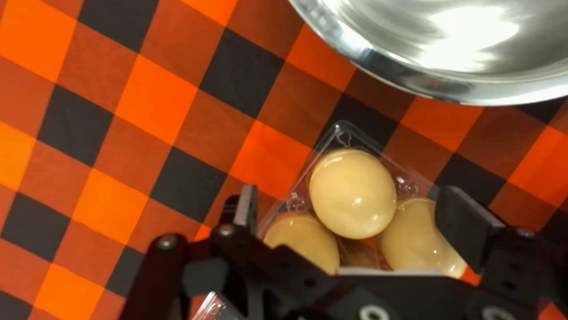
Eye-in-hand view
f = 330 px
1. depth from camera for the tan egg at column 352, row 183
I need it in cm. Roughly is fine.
roughly 16 centimetres
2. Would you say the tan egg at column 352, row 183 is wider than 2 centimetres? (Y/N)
Y
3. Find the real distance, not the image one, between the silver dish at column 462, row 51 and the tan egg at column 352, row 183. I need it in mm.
roughly 94 millimetres
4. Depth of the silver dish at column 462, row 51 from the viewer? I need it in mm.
roughly 174 millimetres
